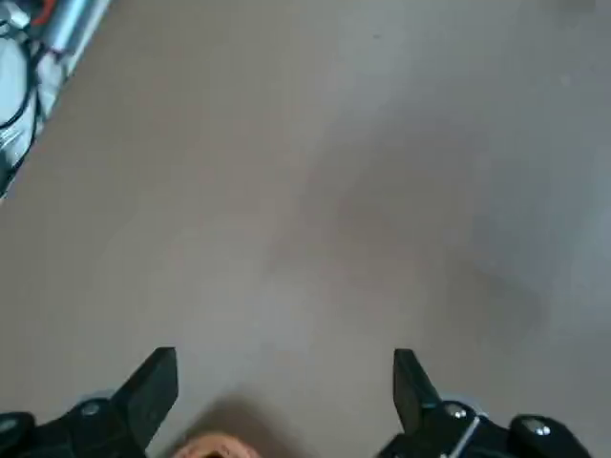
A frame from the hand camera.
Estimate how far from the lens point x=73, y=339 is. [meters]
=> Point x=73, y=339 sits about 0.427 m away.
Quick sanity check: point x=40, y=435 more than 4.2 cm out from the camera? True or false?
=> true
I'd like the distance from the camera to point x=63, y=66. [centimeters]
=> The depth is 42.8 cm.
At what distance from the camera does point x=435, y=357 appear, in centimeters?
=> Estimated at 42.4 cm.
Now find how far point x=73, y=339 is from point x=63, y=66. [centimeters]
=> Estimated: 31.8 cm.
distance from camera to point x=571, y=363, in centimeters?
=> Point x=571, y=363 sits about 42.3 cm away.
